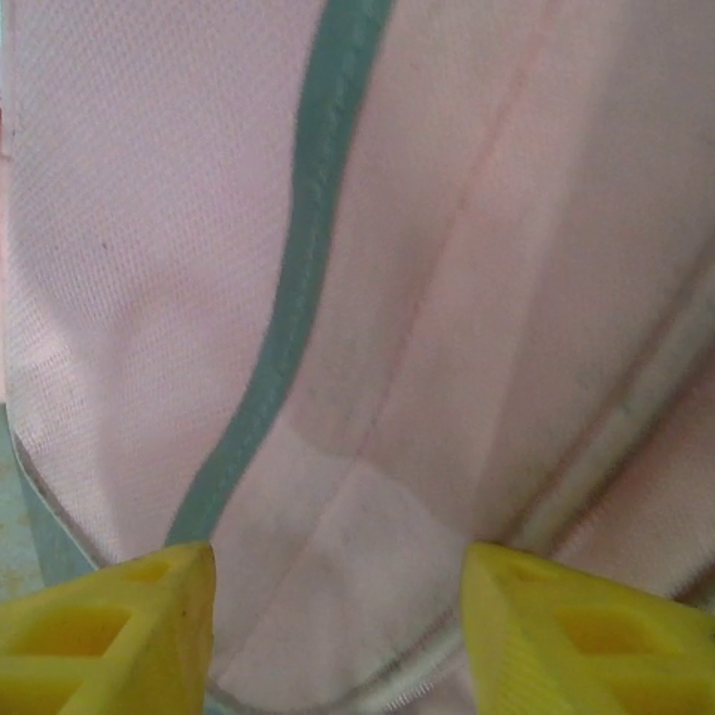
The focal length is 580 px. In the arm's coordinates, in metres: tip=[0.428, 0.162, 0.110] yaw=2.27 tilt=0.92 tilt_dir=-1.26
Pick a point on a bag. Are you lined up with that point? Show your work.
Bag: at (379, 286)
Going straight down, the gripper lands at: (416, 539)
Gap right in the picture: about -0.005 m
Gap up in the picture: about 0.046 m
Picture right, in the arm's axes = (cos(yaw), sin(yaw)) = (cos(2.27), sin(2.27)) = (-0.644, 0.765)
Picture up, in the arm's axes = (-sin(yaw), cos(yaw)) = (-0.765, -0.644)
Move = gap right * picture right + gap up * picture up = -0.005 * (-0.644, 0.765) + 0.046 * (-0.765, -0.644) = (-0.032, -0.033) m
Target = tip + move = (0.428, 0.162) + (-0.032, -0.033) = (0.396, 0.129) m
Length of the move = sqrt((-0.032)^2 + (-0.033)^2) = 0.046 m
Lined up (within 0.02 m)? 0.046 >= 0.02, so no
